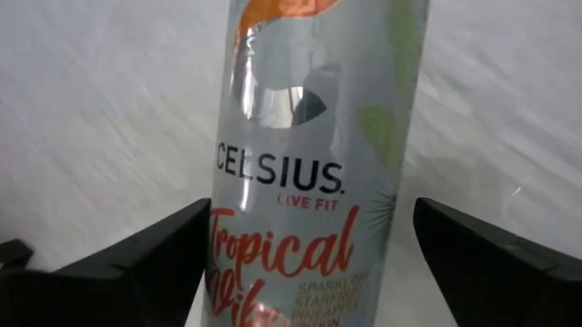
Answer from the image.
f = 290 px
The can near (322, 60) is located 6.0 centimeters from the end effector's fingertips.
